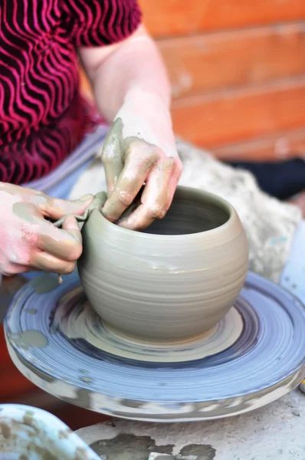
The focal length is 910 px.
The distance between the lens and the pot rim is 97.8 cm.
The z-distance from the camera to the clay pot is 96.3 cm.
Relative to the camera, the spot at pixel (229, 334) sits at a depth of 104.0 cm.
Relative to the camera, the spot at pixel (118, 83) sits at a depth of 126.2 cm.
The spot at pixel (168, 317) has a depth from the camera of 98.0 cm.
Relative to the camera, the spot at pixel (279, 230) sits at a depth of 127.5 cm.
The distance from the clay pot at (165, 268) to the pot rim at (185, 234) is 4.4 cm.
